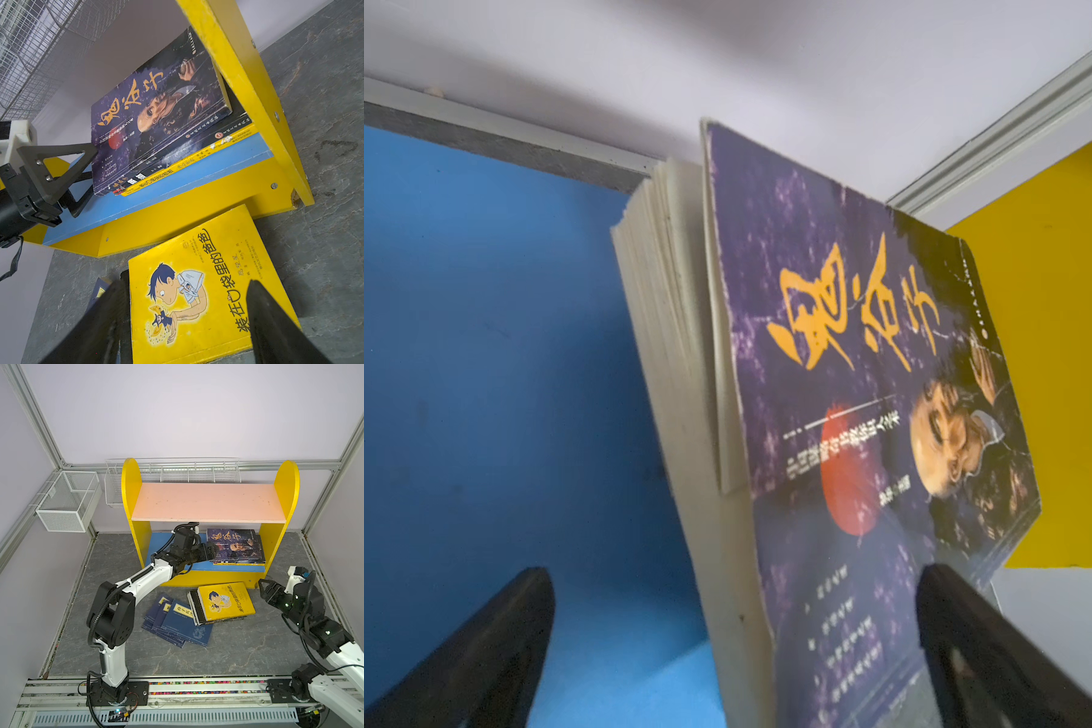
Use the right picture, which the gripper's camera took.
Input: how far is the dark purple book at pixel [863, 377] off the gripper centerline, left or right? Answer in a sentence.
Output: The arm's lateral step to align the jaws with the dark purple book at pixel [863, 377] is 0.045 meters to the right.
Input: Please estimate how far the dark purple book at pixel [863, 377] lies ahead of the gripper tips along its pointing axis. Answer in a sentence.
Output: Only counting the approach direction, the dark purple book at pixel [863, 377] is forward of the fingertip plane by 0.050 meters.
